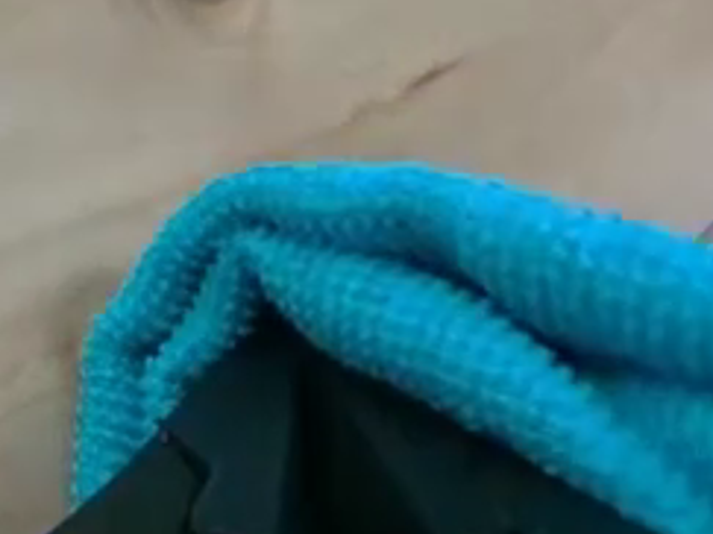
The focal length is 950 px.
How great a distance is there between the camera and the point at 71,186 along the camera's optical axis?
0.308 ft

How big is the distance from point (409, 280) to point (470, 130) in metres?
0.057

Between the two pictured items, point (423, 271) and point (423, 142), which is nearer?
point (423, 271)

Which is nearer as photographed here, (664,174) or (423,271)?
(423,271)

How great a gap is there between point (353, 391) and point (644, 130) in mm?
101

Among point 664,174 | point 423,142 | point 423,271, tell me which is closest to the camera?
point 423,271

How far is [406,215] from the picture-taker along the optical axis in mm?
89

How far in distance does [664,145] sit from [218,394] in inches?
4.47

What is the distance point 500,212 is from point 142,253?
0.037 metres

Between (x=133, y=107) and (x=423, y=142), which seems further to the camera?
(x=423, y=142)

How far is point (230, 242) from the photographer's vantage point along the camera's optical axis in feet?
0.305

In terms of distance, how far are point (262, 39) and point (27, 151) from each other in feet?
0.119

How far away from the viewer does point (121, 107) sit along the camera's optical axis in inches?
3.92

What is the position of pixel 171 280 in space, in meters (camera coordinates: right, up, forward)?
(-0.018, -0.001, 0.093)

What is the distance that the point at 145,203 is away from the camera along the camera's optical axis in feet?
0.326

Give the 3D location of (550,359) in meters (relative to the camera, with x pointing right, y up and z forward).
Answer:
(0.016, -0.008, 0.085)

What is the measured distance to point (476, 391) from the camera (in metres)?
0.078

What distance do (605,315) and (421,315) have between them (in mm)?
15

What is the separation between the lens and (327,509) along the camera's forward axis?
0.088m

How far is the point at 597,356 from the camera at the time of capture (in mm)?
86

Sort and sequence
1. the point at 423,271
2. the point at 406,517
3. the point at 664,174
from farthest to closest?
the point at 664,174, the point at 423,271, the point at 406,517

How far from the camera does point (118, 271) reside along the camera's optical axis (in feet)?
0.314

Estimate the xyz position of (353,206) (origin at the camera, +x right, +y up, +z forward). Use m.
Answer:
(-0.001, 0.006, 0.090)
